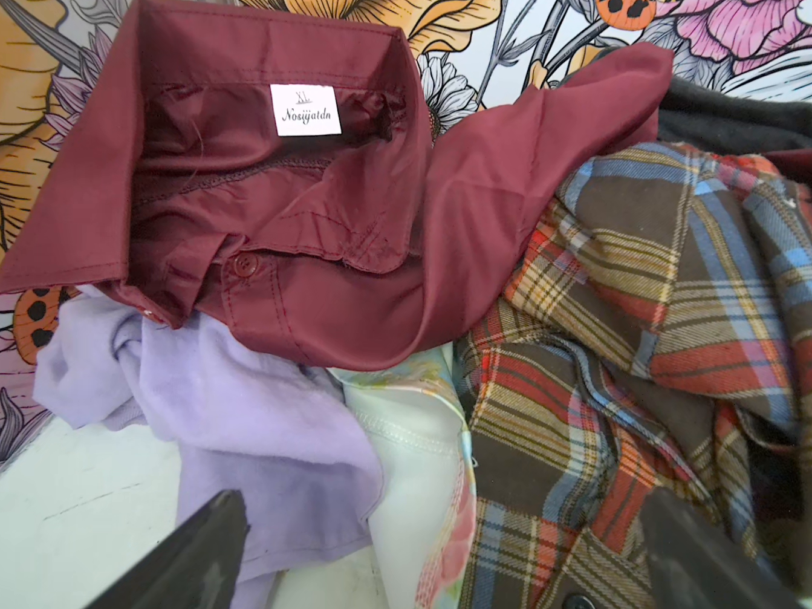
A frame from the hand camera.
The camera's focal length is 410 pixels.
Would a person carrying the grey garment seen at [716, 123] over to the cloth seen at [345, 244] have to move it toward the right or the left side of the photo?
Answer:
left
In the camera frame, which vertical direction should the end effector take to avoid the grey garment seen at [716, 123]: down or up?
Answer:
down
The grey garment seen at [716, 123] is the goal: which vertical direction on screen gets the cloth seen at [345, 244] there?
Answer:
up
